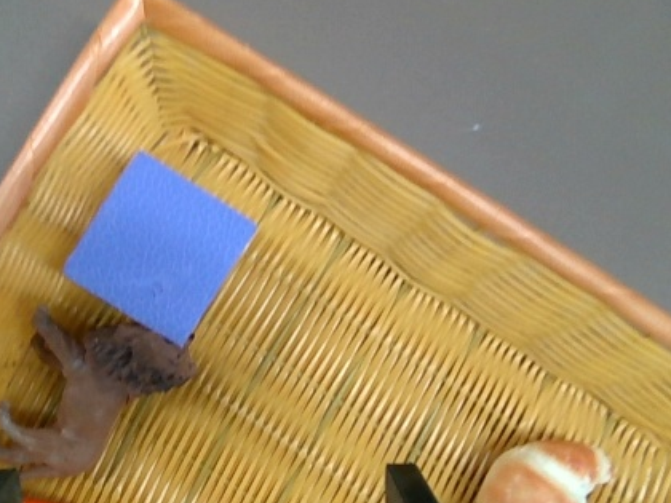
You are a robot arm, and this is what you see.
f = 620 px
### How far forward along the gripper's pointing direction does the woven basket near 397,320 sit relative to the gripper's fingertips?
Approximately 6.3 inches

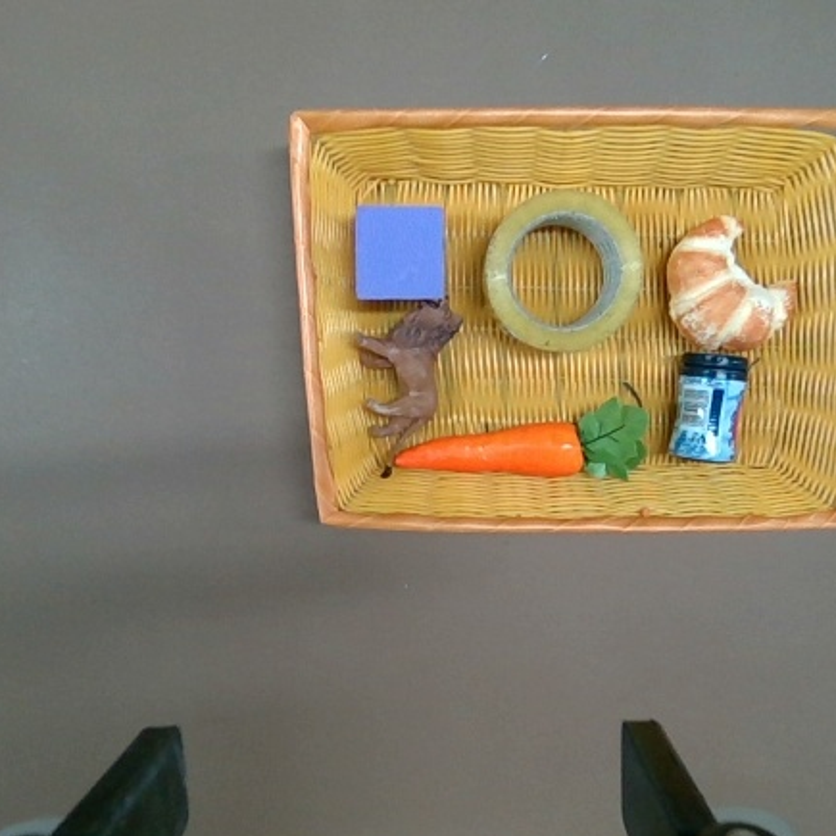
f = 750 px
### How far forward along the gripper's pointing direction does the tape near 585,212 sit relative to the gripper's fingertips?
Approximately 14.5 inches

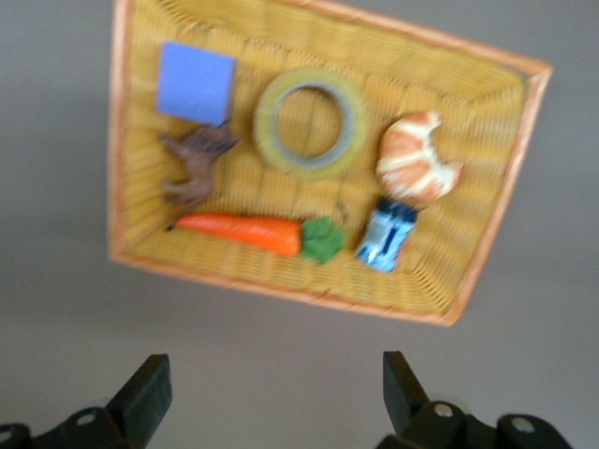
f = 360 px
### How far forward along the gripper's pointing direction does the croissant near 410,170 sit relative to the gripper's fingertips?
Approximately 8.5 inches

